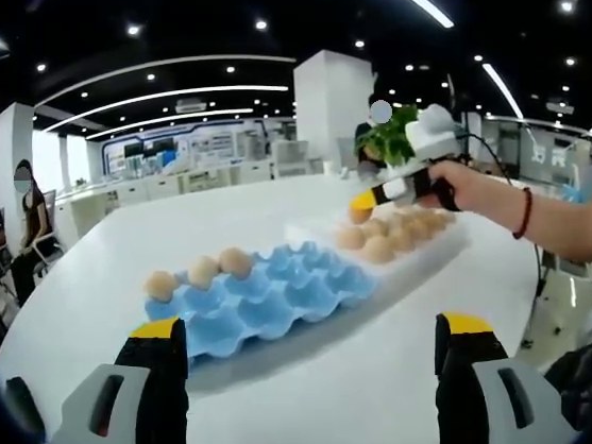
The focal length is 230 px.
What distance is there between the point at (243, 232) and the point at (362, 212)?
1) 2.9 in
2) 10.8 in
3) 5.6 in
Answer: 2
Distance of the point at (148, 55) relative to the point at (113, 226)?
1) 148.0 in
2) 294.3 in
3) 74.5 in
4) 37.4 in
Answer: 1
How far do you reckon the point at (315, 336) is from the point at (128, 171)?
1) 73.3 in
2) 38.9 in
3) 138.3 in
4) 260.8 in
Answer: 4
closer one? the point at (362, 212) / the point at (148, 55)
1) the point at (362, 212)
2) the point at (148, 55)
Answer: 1
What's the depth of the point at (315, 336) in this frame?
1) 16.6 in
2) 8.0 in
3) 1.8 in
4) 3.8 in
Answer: 2
